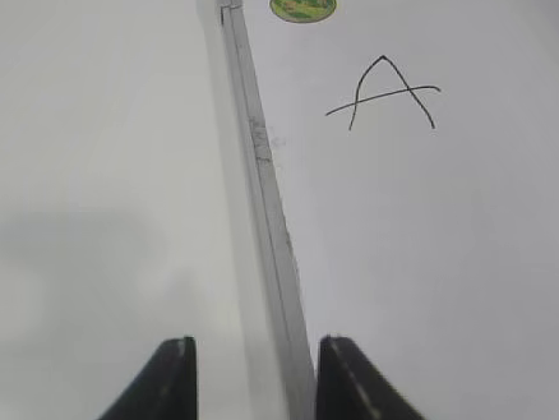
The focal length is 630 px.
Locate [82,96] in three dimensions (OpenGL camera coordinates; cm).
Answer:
(-14.7, 8.5, -46.2)

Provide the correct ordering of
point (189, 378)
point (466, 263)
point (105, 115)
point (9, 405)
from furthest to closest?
1. point (105, 115)
2. point (466, 263)
3. point (9, 405)
4. point (189, 378)

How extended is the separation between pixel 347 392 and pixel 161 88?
15.89 inches

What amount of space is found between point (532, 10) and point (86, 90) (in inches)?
14.19

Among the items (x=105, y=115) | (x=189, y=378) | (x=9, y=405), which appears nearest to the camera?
(x=189, y=378)

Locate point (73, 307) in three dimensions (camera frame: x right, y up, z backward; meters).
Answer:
(-0.118, -0.056, -0.353)

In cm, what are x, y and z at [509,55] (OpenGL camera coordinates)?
(17.3, 11.7, -49.0)

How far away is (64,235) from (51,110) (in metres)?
0.12

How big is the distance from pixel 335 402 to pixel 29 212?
34.1 centimetres

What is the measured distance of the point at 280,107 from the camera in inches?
17.80

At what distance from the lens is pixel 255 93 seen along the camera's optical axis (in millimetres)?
461

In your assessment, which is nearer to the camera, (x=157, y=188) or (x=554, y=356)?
(x=554, y=356)

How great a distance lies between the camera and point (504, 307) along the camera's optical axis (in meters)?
0.36

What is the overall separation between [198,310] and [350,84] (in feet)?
0.70

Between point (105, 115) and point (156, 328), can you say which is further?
point (105, 115)

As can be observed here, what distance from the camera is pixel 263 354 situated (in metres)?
0.34

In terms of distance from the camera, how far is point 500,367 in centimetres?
33.6

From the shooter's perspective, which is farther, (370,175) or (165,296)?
(370,175)

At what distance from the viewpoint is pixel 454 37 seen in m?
0.50

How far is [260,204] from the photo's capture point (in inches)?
15.68

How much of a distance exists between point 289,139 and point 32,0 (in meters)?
0.28

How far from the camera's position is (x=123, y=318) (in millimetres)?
350

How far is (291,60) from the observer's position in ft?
1.59
